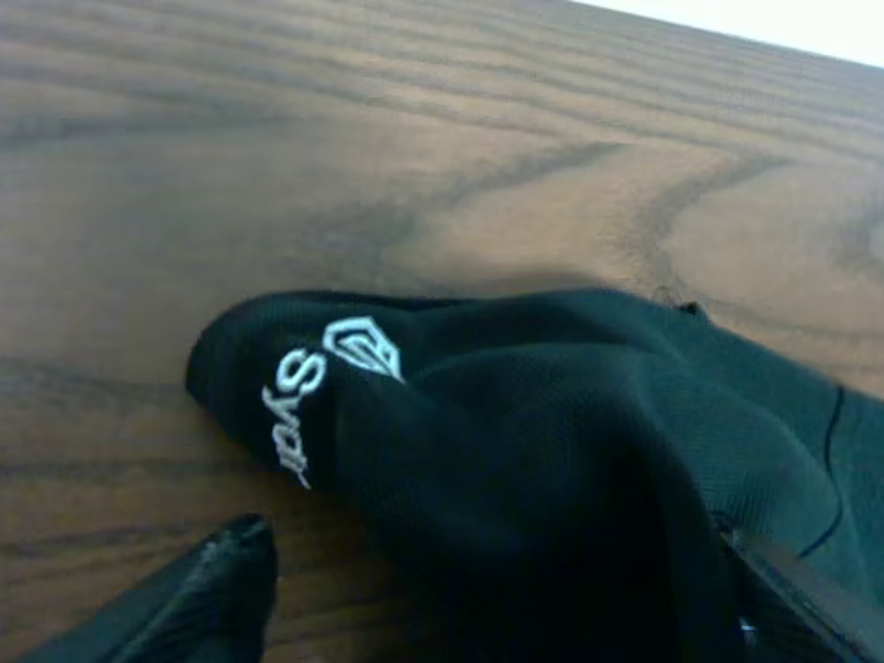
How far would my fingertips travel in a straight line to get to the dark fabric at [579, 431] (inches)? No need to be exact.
1 in

